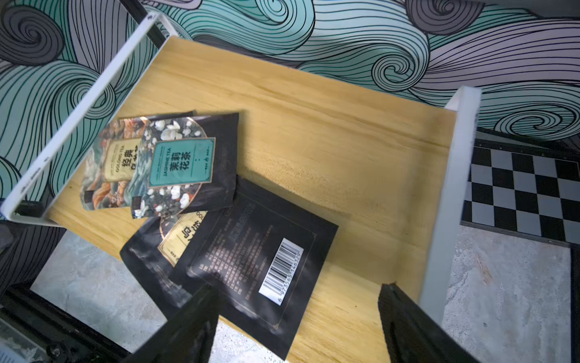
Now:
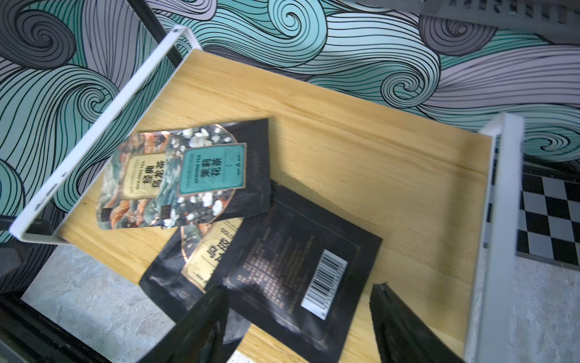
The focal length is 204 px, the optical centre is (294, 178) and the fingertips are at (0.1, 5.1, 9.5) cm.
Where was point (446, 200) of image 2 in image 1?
[408, 173]
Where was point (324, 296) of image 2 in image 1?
[281, 282]
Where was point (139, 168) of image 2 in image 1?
[119, 152]
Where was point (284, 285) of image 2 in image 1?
[242, 272]
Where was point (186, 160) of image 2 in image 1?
[157, 153]
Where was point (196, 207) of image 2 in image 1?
[164, 200]
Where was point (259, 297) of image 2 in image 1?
[219, 284]
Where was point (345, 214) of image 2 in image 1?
[304, 202]
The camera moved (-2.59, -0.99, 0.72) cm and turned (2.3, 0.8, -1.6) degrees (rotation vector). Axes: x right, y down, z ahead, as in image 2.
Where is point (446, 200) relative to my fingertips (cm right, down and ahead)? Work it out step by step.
Same point in image 1: (408, 173)
Lens distortion: small
Without the rotation = (408, 173) rotated by (-2.3, -0.8, 1.6) degrees = (404, 184)
Shift in x = 404 - 446 = -42 px
Pixels from centre = 404 - 294 = 110 px
Depth = (focal length * move right - pixels from centre * move ahead) / shift = (204 * (-2.59) - 110 * 0.72) / (-42) = (-528.36 - 79.2) / (-42) = -607.56 / (-42) = 14.5 cm
Right of the camera ≈ 10.8 cm
Down from the camera ≈ 1.4 cm
From the fingertips = (right, down, depth) - fingertips = (10.8, 1.4, 14.5) - (0.1, 5.1, 9.5) = (10.7, -3.7, 5.0) cm
If I closed now, would that point be between the fingertips? no
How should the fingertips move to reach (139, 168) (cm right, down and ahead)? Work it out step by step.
Same point in image 1: (119, 152)
Lens distortion: small
Without the rotation = (119, 152) rotated by (-2.3, -0.8, 1.6) degrees = (116, 155)
Shift in x = 116 - 139 = -23 px
Pixels from centre = 116 - 294 = -178 px
Depth = (focal length * move right - pixels from centre * move ahead) / shift = (204 * (-2.59) - (-178) * 0.72) / (-23) = (-528.36 - (-128.16)) / (-23) = -400.2 / (-23) = 17.4 cm
Right of the camera = (x - centre x) * depth / focal length = (139 - 294) * 17.4 / 204 = -13.2 cm
Down from the camera = (y - centre y) * depth / focal length = (168 - 178) * 17.4 / 204 = -0.9 cm
From the fingertips = (right, down, depth) - fingertips = (-13.2, -0.9, 17.4) - (0.1, 5.1, 9.5) = (-13.3, -6.0, 7.9) cm
If I closed now, would that point be between the fingertips? no
